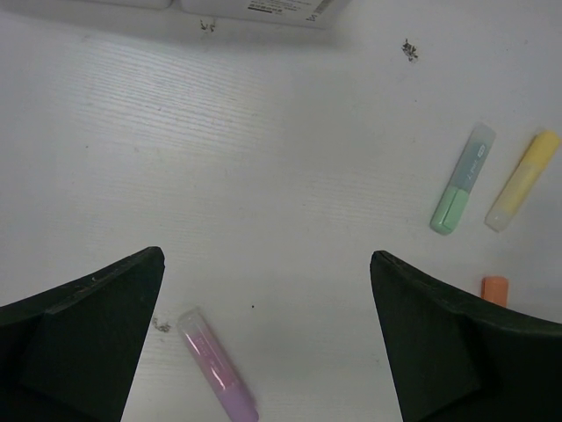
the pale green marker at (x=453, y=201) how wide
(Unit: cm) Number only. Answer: 2.3
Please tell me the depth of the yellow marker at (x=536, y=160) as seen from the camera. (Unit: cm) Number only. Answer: 35.6
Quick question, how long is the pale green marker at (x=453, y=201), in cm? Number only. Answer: 12.0
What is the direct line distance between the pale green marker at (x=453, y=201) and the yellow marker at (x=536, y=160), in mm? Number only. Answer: 106
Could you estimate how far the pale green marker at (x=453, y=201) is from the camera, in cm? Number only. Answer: 34.0
